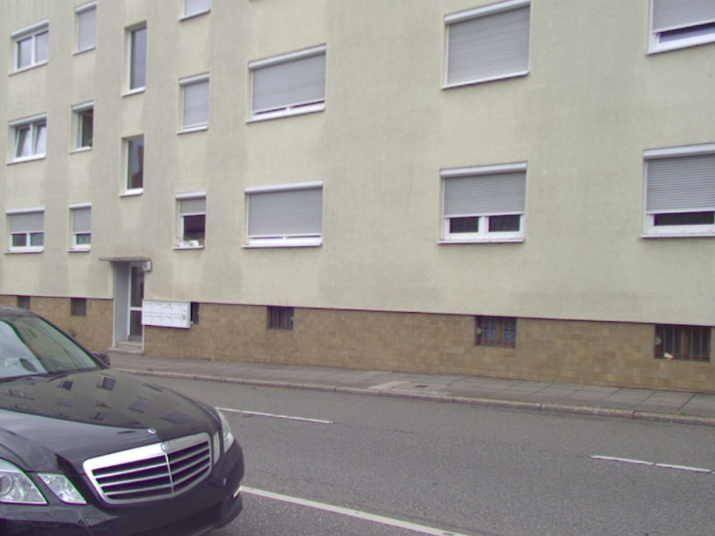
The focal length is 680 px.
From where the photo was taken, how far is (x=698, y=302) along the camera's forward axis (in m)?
11.4

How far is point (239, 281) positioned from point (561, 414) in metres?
8.48

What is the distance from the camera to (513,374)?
1280 centimetres

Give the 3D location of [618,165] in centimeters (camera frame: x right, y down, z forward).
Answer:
(419, -163, 1207)

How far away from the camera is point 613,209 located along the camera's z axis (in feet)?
39.6

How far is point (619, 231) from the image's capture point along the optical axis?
12.0m

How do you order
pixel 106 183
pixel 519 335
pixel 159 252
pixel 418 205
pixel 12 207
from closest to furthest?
pixel 519 335 → pixel 418 205 → pixel 159 252 → pixel 106 183 → pixel 12 207

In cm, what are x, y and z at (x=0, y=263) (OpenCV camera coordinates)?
(-1192, -18, 2137)

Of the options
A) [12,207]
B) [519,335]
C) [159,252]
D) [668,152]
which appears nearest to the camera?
[668,152]

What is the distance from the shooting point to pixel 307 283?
1504cm

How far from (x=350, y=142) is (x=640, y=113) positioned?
536 centimetres

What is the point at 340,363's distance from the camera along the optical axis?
14.6m

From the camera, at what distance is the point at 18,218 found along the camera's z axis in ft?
69.3

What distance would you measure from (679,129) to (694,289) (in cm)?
245

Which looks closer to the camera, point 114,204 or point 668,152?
point 668,152

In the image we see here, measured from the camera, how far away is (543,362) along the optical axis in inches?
495

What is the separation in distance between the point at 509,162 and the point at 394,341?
396cm

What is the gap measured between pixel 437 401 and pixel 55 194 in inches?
564

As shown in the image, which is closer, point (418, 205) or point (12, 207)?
point (418, 205)

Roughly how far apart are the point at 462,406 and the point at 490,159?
4.79 metres

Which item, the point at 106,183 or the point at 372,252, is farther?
the point at 106,183

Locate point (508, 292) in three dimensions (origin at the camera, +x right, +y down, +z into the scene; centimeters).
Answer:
(266, 43, 1288)

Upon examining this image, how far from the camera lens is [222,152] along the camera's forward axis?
16480mm
